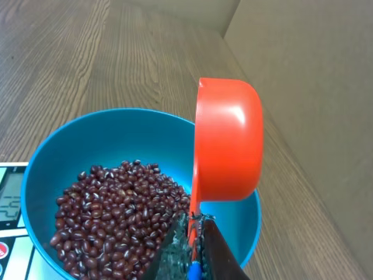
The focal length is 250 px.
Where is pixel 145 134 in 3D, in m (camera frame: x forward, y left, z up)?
(0.254, 0.040, 0.006)

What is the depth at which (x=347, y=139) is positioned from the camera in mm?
363

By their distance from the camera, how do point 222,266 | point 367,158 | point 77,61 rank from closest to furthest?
point 222,266 < point 367,158 < point 77,61

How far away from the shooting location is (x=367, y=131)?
1.102 feet

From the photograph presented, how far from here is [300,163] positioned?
448 mm

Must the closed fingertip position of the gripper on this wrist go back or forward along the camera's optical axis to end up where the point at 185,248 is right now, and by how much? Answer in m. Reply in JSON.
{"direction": "back", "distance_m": 0.025}

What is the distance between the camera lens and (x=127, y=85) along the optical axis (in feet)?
1.505

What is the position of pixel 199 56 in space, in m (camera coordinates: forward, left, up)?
(0.679, -0.035, 0.226)

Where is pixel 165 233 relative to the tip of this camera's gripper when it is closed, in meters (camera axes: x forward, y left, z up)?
(0.114, 0.023, -0.042)

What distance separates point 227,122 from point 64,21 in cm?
60.0

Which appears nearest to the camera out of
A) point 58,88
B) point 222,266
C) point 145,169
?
point 222,266

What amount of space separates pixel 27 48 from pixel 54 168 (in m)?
0.350

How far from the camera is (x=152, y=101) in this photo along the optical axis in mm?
446

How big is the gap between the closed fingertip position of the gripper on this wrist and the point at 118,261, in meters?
0.114

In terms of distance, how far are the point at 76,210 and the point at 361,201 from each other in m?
0.350

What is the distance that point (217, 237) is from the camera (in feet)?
0.247

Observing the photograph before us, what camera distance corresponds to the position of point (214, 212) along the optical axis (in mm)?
240

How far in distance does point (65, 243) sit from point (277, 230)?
249 mm

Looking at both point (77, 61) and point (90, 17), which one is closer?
point (77, 61)

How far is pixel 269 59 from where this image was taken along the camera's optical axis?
1.936ft

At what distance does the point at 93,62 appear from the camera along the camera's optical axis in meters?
0.476

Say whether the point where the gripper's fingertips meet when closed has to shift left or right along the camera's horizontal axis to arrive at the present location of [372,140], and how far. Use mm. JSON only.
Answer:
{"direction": "right", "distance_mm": 247}

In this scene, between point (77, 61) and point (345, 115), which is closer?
point (345, 115)

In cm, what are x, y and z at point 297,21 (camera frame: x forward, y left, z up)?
(51.2, -23.4, 24.8)

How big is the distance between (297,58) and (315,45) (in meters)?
0.044

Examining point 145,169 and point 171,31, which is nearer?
point 145,169

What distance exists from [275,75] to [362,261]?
39.1 cm
